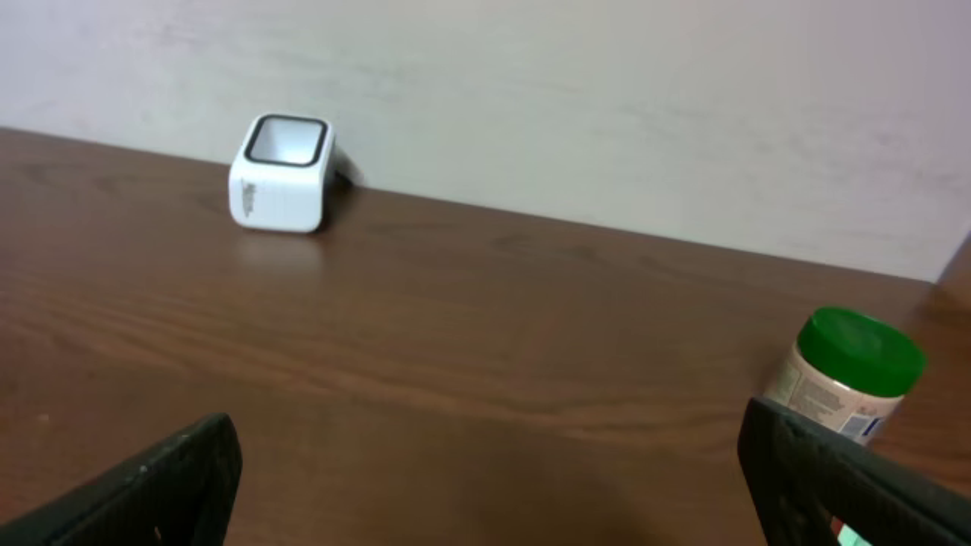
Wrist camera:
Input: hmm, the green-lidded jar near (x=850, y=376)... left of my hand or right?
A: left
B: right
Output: B: right
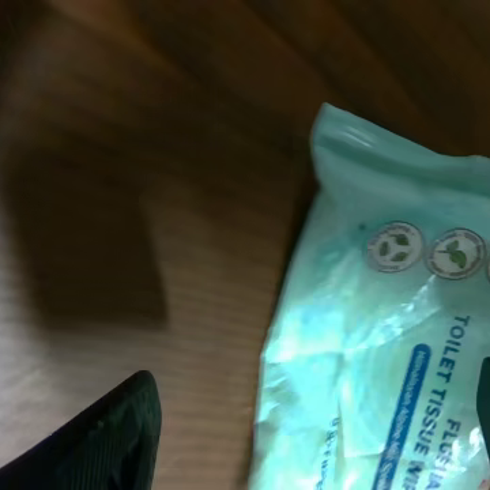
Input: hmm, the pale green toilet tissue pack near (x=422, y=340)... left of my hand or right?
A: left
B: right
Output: B: right
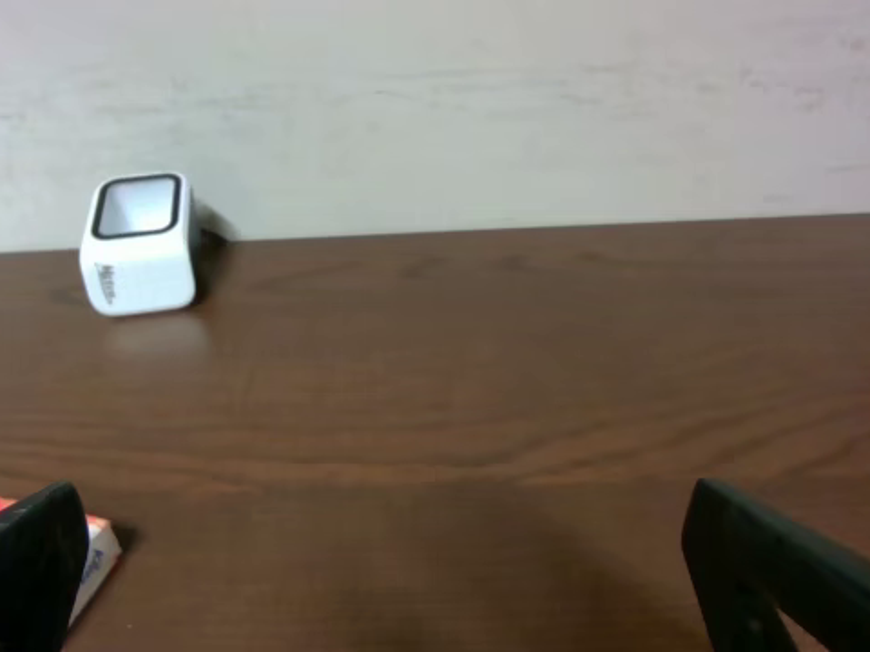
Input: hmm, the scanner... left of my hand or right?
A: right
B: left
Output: B: left
